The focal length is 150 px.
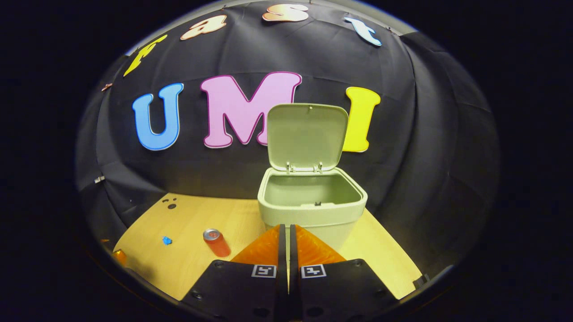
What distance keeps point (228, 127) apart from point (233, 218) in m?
0.41

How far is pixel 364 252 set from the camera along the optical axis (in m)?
0.33

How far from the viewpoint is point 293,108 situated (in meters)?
0.31

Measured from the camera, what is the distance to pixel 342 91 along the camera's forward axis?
0.42m

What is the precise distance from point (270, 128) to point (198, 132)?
31.2 cm

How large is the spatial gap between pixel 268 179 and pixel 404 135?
683mm

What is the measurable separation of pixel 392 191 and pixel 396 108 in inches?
19.84

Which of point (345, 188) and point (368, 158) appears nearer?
point (345, 188)

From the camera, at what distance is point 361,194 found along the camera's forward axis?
237 millimetres

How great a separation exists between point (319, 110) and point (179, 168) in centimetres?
62.7

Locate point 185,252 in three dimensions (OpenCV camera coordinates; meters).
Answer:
(-0.342, 0.338, 0.303)

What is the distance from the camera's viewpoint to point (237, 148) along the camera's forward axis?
50.3 centimetres

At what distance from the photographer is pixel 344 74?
15.17 inches

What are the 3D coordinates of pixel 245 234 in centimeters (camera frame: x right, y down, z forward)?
(-14.7, 28.3, 44.9)

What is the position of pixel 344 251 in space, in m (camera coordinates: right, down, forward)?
(0.183, 0.310, 0.355)

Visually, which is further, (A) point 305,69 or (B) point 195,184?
(B) point 195,184

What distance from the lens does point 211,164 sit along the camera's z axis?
0.53 m

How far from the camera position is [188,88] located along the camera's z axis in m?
0.36

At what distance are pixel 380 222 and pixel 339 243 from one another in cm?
67.9

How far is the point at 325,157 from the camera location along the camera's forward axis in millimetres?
372

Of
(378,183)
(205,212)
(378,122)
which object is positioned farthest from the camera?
(378,183)

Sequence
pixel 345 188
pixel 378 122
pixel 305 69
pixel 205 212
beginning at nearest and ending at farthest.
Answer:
1. pixel 345 188
2. pixel 305 69
3. pixel 378 122
4. pixel 205 212

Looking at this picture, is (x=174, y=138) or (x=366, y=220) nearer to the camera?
(x=174, y=138)
